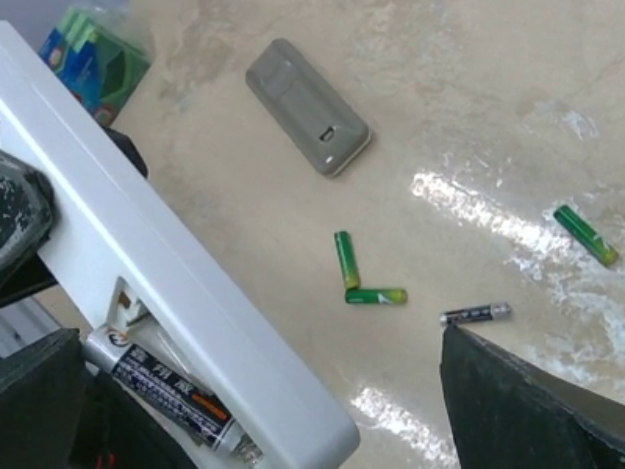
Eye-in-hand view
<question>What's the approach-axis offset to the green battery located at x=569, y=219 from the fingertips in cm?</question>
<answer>17.3 cm</answer>
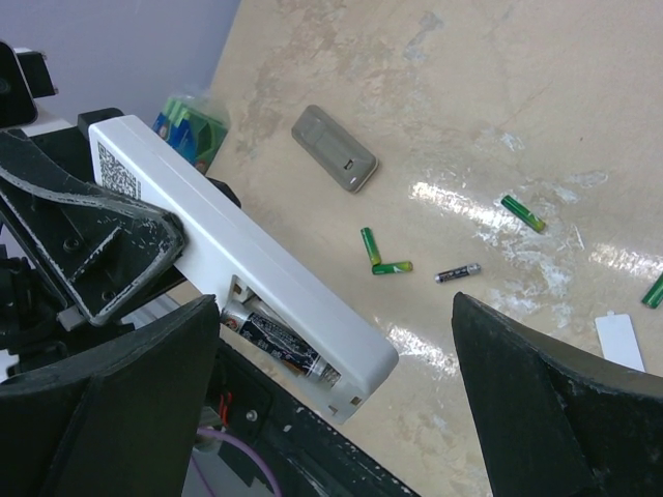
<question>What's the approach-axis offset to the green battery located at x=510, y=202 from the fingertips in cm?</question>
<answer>19.1 cm</answer>
